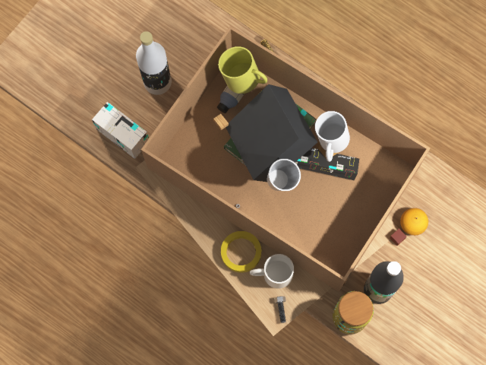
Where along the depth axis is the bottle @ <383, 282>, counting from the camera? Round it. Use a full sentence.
The distance between the camera and the bottle @ <383, 282> comes out to 236 centimeters.

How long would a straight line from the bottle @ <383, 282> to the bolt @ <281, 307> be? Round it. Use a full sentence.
As the crow flies, the bottle @ <383, 282> to the bolt @ <281, 307> is 31 centimeters.

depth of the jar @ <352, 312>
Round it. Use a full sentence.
The jar @ <352, 312> has a depth from the camera of 241 centimeters.

